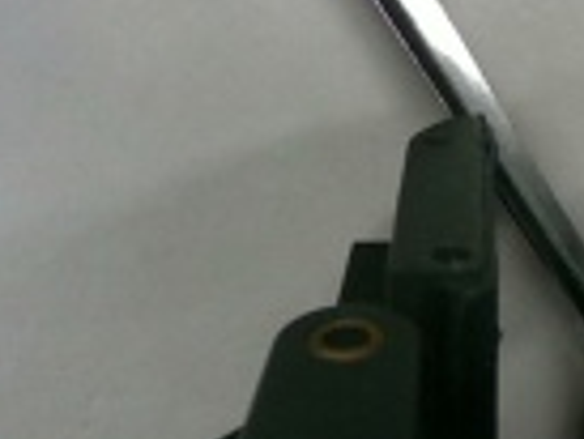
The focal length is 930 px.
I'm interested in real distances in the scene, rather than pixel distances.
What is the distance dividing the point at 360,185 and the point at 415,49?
1.9cm

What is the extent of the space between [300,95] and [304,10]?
0.036 ft

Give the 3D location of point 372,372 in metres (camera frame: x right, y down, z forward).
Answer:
(0.006, 0.010, 0.064)

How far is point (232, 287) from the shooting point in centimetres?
11.2

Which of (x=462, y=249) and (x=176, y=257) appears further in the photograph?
(x=176, y=257)

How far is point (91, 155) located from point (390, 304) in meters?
0.053

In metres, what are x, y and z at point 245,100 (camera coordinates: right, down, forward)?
(-0.005, -0.014, 0.114)

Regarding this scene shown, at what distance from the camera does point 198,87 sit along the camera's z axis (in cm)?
11.4

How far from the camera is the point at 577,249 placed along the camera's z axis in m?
0.111

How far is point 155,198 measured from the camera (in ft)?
0.370

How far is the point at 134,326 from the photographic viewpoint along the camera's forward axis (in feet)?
0.365

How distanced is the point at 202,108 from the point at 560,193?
4.5 cm

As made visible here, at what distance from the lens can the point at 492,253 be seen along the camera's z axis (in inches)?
2.87

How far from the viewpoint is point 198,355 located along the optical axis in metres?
0.111

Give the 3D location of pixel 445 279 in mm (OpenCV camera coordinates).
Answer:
(12, 4, 70)

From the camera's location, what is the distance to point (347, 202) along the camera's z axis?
112 millimetres

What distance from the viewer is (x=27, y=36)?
11.5cm

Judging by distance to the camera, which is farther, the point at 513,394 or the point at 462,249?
the point at 513,394

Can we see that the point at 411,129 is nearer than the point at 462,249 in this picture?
No

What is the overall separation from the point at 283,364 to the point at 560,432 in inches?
2.22
